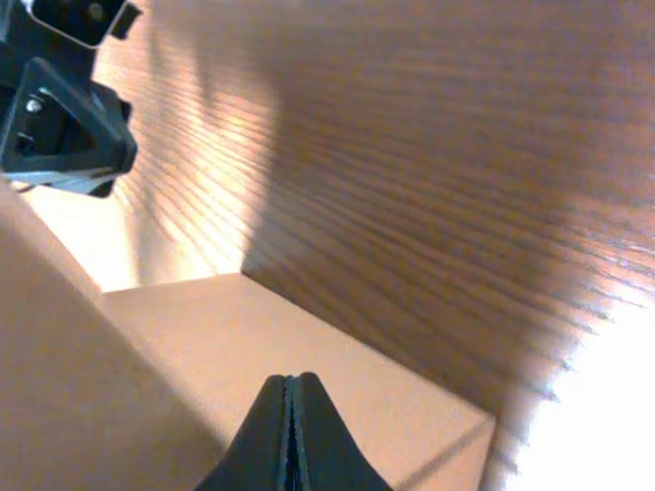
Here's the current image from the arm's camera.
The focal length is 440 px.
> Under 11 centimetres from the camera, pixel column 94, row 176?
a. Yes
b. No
b
